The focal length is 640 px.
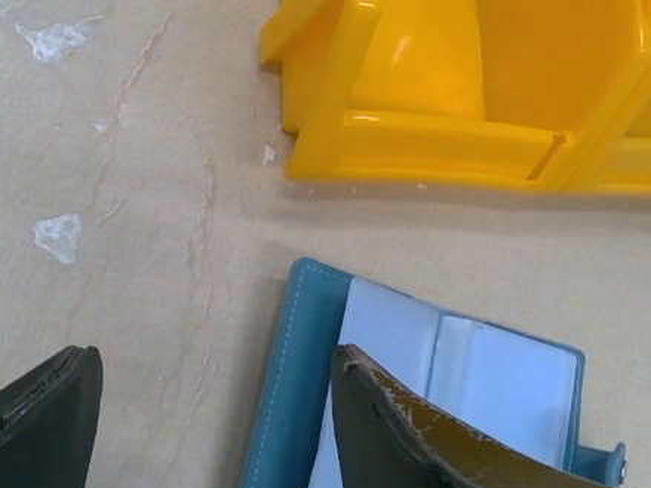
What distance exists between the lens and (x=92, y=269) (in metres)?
0.211

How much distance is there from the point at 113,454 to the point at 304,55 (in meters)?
0.149

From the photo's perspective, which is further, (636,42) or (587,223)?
(587,223)

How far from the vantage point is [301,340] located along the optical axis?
0.233 meters

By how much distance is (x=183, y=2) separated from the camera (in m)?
0.239

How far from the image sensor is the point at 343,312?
0.793 feet

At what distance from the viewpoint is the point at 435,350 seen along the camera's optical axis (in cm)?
26.3

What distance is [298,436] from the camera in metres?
0.229

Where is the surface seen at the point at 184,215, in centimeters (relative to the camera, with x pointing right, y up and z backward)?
(-5.2, 1.0, -22.9)

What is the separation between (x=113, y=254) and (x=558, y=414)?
0.652 ft

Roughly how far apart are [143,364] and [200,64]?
114 mm

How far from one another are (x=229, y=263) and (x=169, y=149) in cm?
4.7

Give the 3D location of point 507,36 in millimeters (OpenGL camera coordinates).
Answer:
(77, 89, -286)

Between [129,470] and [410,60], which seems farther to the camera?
[410,60]

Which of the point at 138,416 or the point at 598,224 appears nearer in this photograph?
the point at 138,416

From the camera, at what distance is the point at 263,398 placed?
22.8 centimetres

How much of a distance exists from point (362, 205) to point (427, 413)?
0.168m

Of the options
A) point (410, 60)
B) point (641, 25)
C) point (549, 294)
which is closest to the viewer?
point (641, 25)

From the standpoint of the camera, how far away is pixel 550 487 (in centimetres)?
7.3

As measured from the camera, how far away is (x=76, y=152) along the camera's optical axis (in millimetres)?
214

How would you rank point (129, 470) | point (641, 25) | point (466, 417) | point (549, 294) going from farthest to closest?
point (549, 294), point (466, 417), point (641, 25), point (129, 470)

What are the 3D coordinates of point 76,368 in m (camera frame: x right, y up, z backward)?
(-0.048, -0.024, -0.117)

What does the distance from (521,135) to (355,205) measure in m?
0.067
